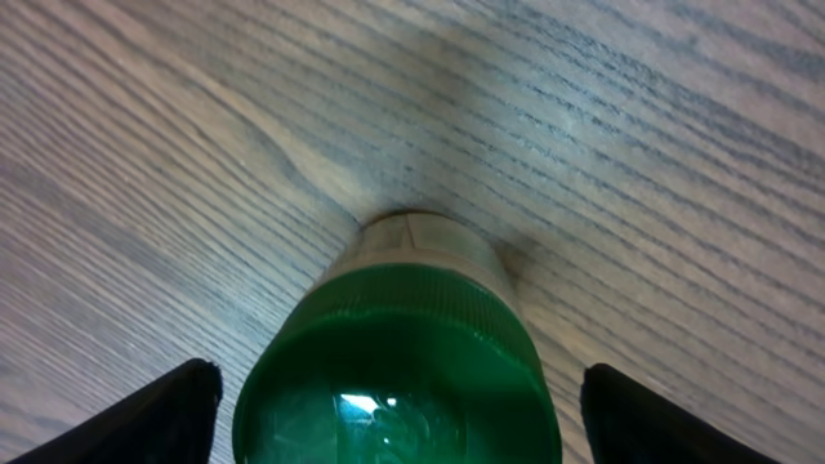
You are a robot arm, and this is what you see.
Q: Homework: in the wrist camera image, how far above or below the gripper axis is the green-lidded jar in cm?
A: up: 1.4 centimeters
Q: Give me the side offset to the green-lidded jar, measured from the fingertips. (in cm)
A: left: 0.2 centimeters
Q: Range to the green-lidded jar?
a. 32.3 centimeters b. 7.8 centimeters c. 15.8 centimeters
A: b. 7.8 centimeters
